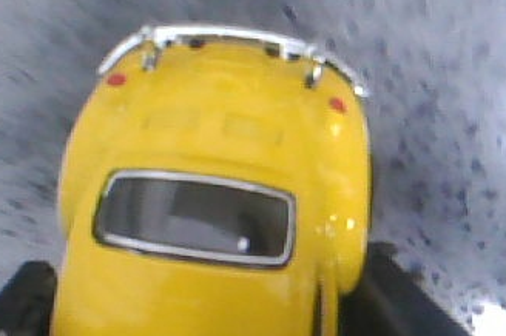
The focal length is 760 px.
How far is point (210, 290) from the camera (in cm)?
9.3
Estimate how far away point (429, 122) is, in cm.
13.8
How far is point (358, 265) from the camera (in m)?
0.10
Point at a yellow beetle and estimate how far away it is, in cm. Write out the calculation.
Position in the image: (216, 178)
Edges: (61, 275), (339, 295)
Size in the image = √((339 − 61)² + (295 − 275)²) = 279 px
Physical size ≈ 3.6 cm
Distance = focal length × physical size / size in the image = 760 × 3.6 / 279 = 9.8 cm
